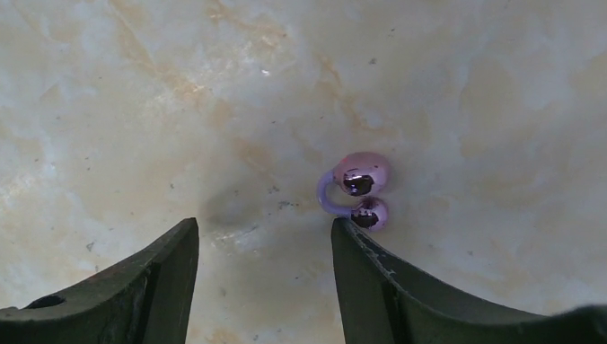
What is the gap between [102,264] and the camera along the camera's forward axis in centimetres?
16.6

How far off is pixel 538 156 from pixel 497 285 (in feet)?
0.17

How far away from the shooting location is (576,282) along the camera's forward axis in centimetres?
15.5

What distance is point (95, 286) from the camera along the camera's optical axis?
0.261ft

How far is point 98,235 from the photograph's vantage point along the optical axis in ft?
0.53

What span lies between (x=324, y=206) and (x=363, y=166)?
22 mm

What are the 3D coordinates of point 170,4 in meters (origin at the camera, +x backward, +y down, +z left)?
(-0.129, -0.057, 0.046)

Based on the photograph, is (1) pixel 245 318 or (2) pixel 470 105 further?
(1) pixel 245 318

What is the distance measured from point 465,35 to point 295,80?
0.185 feet

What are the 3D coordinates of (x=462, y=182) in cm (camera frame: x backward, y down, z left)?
(-14.4, 0.4, -5.7)

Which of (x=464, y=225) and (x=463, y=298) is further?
(x=464, y=225)

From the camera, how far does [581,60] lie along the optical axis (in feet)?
0.42

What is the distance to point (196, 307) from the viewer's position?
0.17 meters

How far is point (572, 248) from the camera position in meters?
0.15

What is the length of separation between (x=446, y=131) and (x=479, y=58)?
2.5cm

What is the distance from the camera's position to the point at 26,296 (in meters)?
0.17

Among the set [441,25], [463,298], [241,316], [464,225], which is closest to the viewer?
[463,298]

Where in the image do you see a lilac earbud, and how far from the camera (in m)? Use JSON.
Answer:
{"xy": [360, 190], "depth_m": 0.142}
